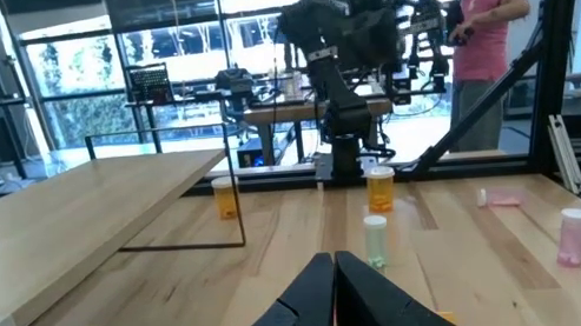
(1) Work out how far left or right the white cap located at [375, 221] is from the claw.
A: left by 3 inches
B: right by 3 inches
Solution: B
(2) Left or right of the gripper: the pink bottle located at [576, 217]?
A: right
B: left
Solution: A
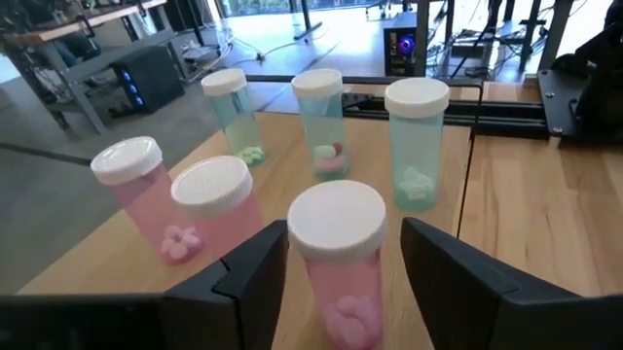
(3) Left or right of the gripper: the round white cap located at [416, 95]?
A: right
B: left
Solution: A
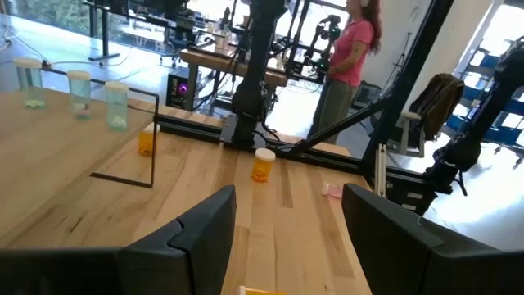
(4) Left or right of the gripper: the small teal bottle located at [117, 89]?
A: left
B: right
Solution: A
